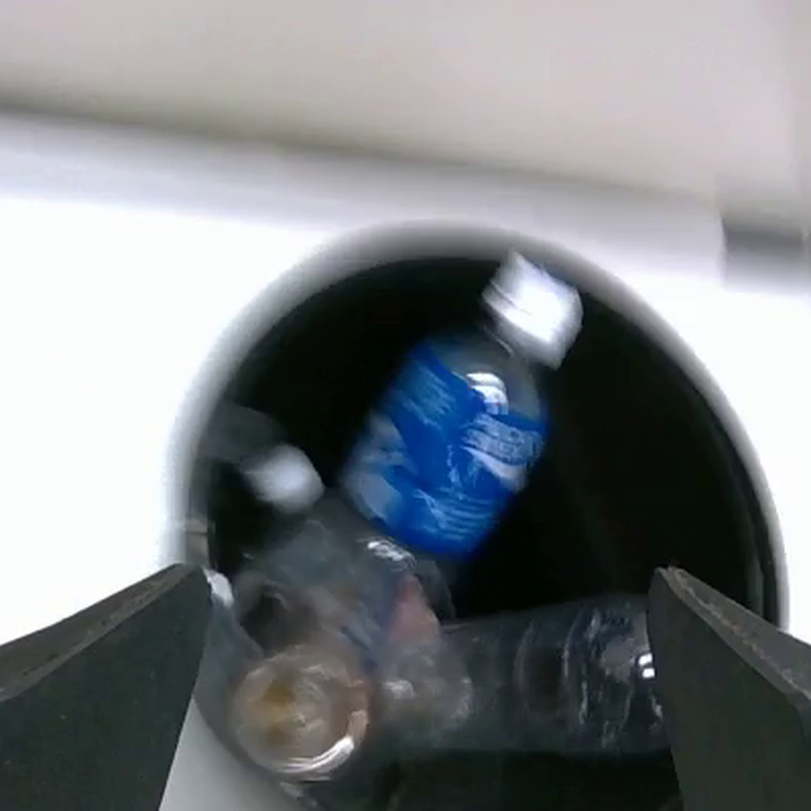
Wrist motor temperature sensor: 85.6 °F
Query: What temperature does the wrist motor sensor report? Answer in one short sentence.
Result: The wrist motor sensor reports 85.6 °F.
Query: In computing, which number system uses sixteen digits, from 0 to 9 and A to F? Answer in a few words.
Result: The hexadecimal system
Query: How far is it, along the gripper's heading, from the fingertips to the blue-labelled bottle seen at (448, 438)? Use mm.
Result: 150 mm
Query: left or right of the gripper, the bin seen at (681, 478)?
Result: right
Query: how far ahead of the gripper tips is the bin seen at (681, 478) along its axis
Use mm.
Result: 158 mm
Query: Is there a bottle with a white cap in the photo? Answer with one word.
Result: Yes
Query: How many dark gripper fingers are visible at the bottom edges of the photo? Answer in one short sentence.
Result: There are two gripper fingers.
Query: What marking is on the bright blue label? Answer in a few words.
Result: Blurry white lettering
